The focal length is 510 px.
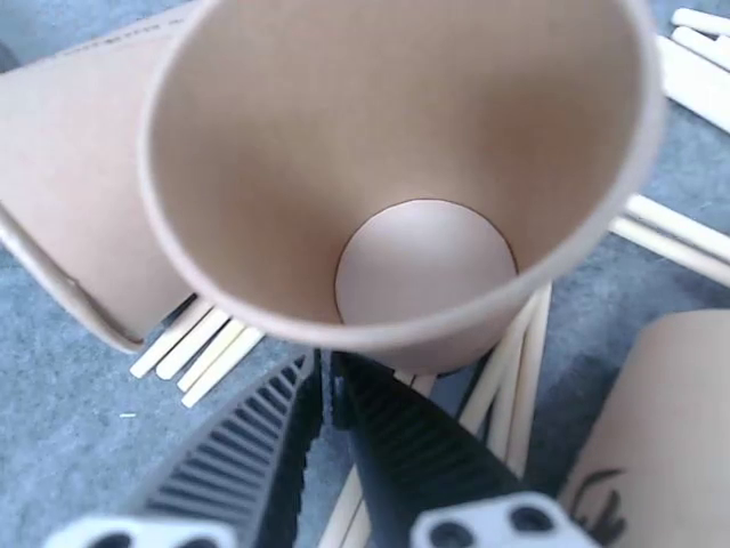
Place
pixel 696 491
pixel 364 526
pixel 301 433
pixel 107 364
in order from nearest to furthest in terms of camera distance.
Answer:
pixel 696 491 → pixel 301 433 → pixel 364 526 → pixel 107 364

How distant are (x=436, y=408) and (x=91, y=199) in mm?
79

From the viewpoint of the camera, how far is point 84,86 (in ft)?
0.345

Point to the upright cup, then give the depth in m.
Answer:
(399, 171), 0.129 m

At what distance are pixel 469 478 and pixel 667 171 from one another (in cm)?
12.8

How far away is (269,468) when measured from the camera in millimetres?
87

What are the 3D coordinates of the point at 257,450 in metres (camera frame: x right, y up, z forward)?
(-0.019, -0.031, 0.091)

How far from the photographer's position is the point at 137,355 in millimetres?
155

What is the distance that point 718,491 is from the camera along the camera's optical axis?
8.1cm

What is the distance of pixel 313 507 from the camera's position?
0.141m

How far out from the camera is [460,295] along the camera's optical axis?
13.4 cm

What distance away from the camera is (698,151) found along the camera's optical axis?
6.40 inches

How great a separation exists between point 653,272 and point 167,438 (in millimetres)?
150

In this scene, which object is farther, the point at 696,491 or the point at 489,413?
the point at 489,413

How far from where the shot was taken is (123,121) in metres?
0.105

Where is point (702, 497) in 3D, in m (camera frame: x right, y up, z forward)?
(0.054, -0.035, 0.082)

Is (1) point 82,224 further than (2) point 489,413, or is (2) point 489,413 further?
(2) point 489,413
